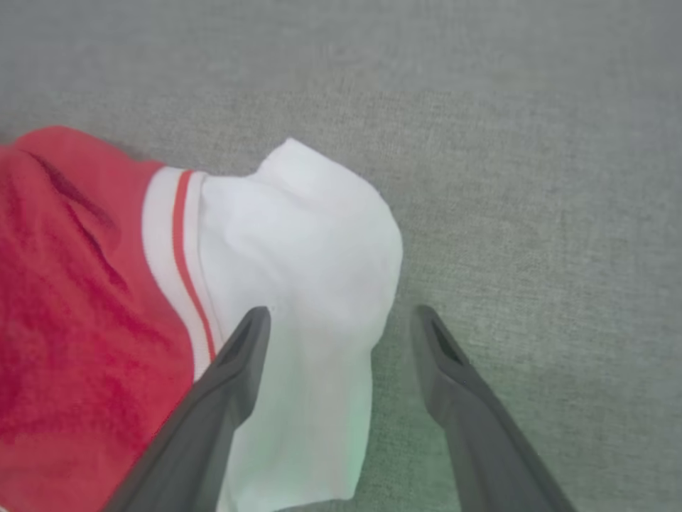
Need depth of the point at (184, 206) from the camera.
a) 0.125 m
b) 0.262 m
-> a
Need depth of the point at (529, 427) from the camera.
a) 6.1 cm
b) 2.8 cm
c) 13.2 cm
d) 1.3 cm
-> c
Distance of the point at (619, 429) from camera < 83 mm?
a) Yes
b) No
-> b
